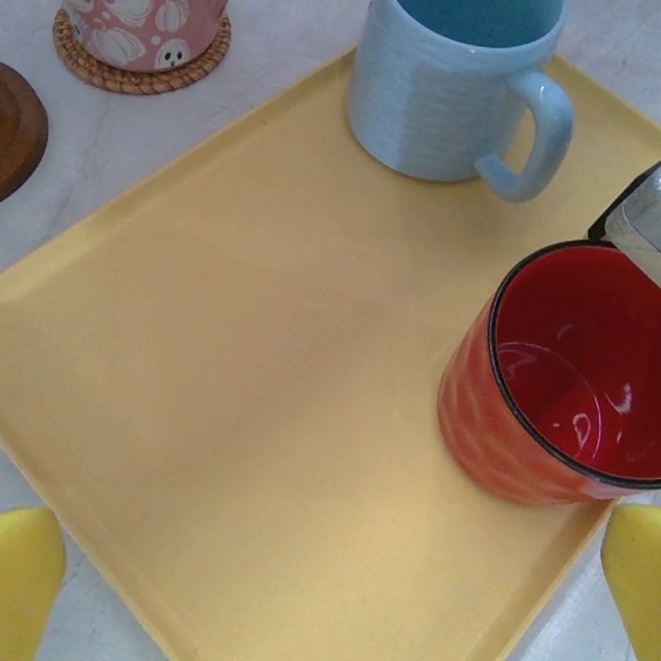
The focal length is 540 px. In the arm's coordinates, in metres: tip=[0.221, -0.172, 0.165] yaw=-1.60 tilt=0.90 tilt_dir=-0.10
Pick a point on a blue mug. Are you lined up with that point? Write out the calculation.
Blue mug: at (446, 90)
Going straight down, the gripper lands at: (301, 568)
Offset right in the picture ≈ 0.062 m
Offset up in the picture ≈ 0.202 m
Picture right, in the arm's axes = (cos(yaw), sin(yaw)) = (cos(-1.60), sin(-1.60)) = (-0.029, -1.000)
Picture up, in the arm's axes = (-sin(yaw), cos(yaw)) = (1.000, -0.029)
Move = offset right · picture right + offset up · picture up = 0.062 · (-0.029, -1.000) + 0.202 · (1.000, -0.029) = (0.200, -0.068) m
Target = tip + move = (0.221, -0.172) + (0.200, -0.068) = (0.421, -0.240) m
Distance to move = √(0.200² + (-0.068)²) = 0.211 m
Lined up (within 0.02 m)? 0.211 ≥ 0.02, so no
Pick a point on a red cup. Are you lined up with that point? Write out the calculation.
Red cup: at (501, 415)
Going straight down, the gripper lands at: (301, 568)
Offset right in the picture ≈ 0.070 m
Offset up in the picture ≈ 0.049 m
Picture right, in the arm's axes = (cos(yaw), sin(yaw)) = (cos(-1.60), sin(-1.60)) = (-0.029, -1.000)
Picture up, in the arm's axes = (-sin(yaw), cos(yaw)) = (1.000, -0.029)
Move = offset right · picture right + offset up · picture up = 0.070 · (-0.029, -1.000) + 0.049 · (1.000, -0.029) = (0.047, -0.071) m
Target = tip + move = (0.221, -0.172) + (0.047, -0.071) = (0.268, -0.243) m
Distance to move = √(0.047² + (-0.071)²) = 0.085 m
Lined up (within 0.02 m)? 0.085 ≥ 0.02, so no
